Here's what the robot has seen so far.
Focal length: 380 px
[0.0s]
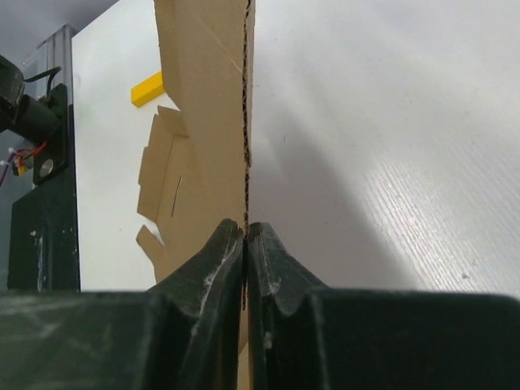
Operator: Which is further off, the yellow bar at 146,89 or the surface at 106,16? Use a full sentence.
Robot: Between the yellow bar at 146,89 and the surface at 106,16, the one lying at greater depth is the surface at 106,16.
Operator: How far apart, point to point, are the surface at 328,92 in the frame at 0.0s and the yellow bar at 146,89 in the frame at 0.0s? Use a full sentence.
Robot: The 3D distance between the surface at 328,92 in the frame at 0.0s and the yellow bar at 146,89 in the frame at 0.0s comes to 26.7 centimeters.
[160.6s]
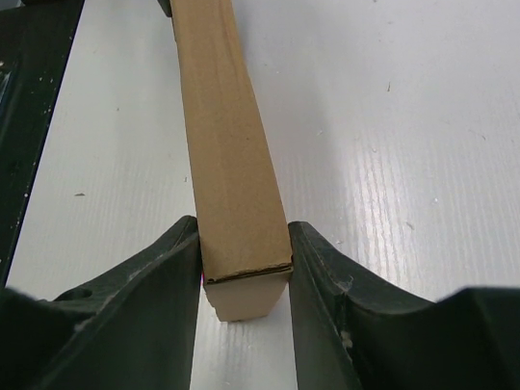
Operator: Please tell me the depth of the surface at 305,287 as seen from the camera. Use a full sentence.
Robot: The surface at 305,287 appears at a camera distance of 10.0 centimeters.
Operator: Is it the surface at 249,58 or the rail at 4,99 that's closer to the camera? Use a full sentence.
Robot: In the comparison between the surface at 249,58 and the rail at 4,99, the closer to the camera is the surface at 249,58.
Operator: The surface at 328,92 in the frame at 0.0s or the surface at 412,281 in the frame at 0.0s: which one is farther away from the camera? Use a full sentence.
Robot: Given the surface at 328,92 in the frame at 0.0s and the surface at 412,281 in the frame at 0.0s, the farther one from the lens is the surface at 328,92 in the frame at 0.0s.
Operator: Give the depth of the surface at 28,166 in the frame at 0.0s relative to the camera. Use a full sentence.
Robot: The camera sees the surface at 28,166 in the frame at 0.0s at a depth of 60.9 centimeters.
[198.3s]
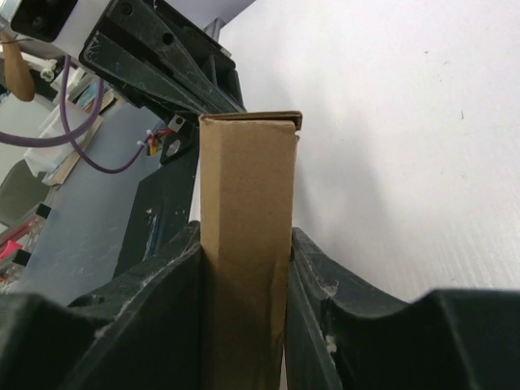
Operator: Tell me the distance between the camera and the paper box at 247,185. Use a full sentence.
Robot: The paper box at 247,185 is at a depth of 11.1 centimeters.
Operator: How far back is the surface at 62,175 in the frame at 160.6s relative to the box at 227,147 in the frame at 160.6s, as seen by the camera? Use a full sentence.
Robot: From the camera, the surface at 62,175 in the frame at 160.6s is more distant than the box at 227,147 in the frame at 160.6s by 17.9 centimeters.
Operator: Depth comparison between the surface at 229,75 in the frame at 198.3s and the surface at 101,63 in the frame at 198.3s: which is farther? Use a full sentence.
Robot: Depth comparison of the surface at 229,75 in the frame at 198.3s and the surface at 101,63 in the frame at 198.3s: the farther is the surface at 229,75 in the frame at 198.3s.
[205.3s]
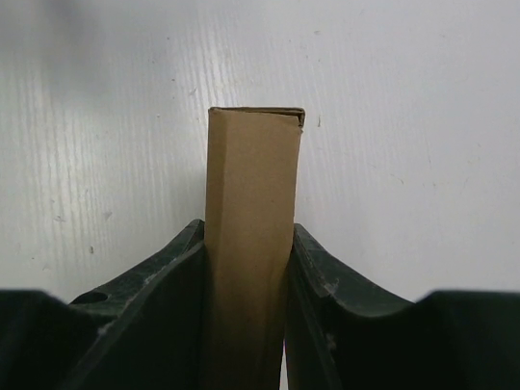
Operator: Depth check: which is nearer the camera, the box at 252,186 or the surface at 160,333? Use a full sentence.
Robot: In this photo, of the box at 252,186 and the surface at 160,333, the one closer to the camera is the surface at 160,333.
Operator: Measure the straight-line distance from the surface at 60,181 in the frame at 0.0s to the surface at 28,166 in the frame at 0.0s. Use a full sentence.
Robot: The surface at 60,181 in the frame at 0.0s and the surface at 28,166 in the frame at 0.0s sit about 10.6 centimeters from each other.
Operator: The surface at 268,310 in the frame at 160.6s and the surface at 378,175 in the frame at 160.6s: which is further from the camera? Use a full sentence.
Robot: Comparing the surface at 268,310 in the frame at 160.6s with the surface at 378,175 in the frame at 160.6s, the object at greater depth is the surface at 378,175 in the frame at 160.6s.
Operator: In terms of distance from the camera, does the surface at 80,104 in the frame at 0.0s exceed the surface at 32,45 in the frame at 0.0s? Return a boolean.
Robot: False
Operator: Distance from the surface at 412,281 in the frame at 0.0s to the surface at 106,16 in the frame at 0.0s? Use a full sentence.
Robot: Going straight from the surface at 106,16 in the frame at 0.0s to the surface at 412,281 in the frame at 0.0s covers 70.6 centimeters.
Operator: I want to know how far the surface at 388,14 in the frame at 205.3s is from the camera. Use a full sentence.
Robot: From the lens, the surface at 388,14 in the frame at 205.3s is about 27.2 centimeters away.
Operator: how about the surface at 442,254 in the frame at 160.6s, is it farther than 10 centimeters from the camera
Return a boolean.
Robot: True
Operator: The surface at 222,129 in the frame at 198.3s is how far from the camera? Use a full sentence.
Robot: The surface at 222,129 in the frame at 198.3s has a depth from the camera of 10.8 centimeters.
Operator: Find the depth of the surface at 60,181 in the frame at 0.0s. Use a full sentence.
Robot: The distance from the camera to the surface at 60,181 in the frame at 0.0s is 55.3 centimeters.
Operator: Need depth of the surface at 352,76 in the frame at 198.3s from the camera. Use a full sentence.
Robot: Along the camera's viewing axis, the surface at 352,76 in the frame at 198.3s is 39.3 centimeters out.
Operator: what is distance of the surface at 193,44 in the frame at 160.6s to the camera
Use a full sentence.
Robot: By my estimate, the surface at 193,44 in the frame at 160.6s is 16.0 centimeters from the camera.
